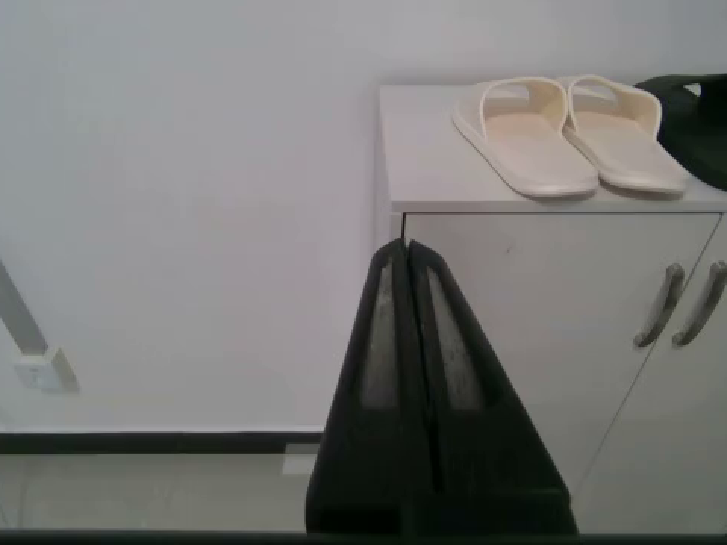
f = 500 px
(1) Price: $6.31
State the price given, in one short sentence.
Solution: The price is $6.31.
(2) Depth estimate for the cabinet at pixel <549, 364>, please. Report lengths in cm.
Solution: 39.6 centimetres.
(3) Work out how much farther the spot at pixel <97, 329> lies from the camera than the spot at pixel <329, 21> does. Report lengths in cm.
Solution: 20.8 centimetres.
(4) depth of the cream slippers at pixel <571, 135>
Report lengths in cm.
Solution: 35.5 centimetres.
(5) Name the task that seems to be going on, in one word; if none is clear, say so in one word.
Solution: Unclear
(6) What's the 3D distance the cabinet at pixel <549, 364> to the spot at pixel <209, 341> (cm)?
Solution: 46.7 centimetres.
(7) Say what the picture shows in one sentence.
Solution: The picture shows a dark gripper in front of a white wall and a white cabinet with cream slippers on top.
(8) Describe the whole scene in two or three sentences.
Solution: A dark two-fingered gripper points towards a plain white wall and a white cabinet with two metal handles. A pair of cream slippers sits on top of the cabinet, with a dark object beside them at the right edge. A white socket box is fixed low on the wall at the left, above a dark skirting board.
